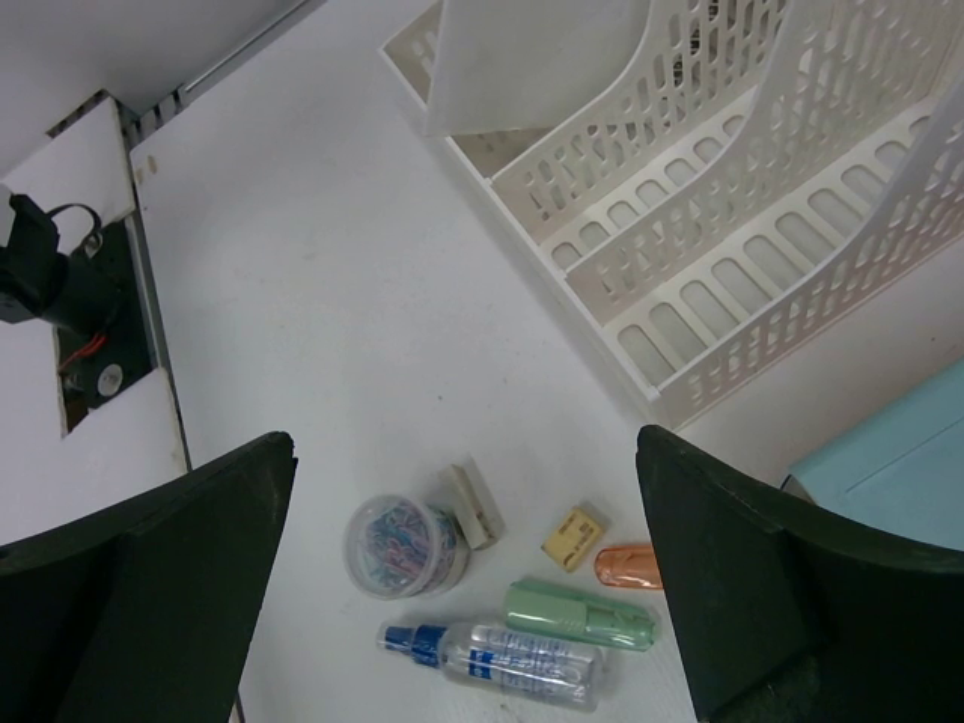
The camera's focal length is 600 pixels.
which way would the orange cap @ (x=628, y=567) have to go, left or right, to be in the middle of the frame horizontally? Left.
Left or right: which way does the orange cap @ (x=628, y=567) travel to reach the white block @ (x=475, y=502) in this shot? Left.
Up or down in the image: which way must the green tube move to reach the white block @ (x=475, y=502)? Up.
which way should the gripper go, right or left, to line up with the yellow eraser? Right.
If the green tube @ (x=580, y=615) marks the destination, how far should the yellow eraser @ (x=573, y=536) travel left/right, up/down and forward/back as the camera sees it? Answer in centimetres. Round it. Right: 0 cm, then down: 4 cm, then back: 1 cm.
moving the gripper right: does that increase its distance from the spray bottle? No.
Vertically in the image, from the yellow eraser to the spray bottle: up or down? Down.
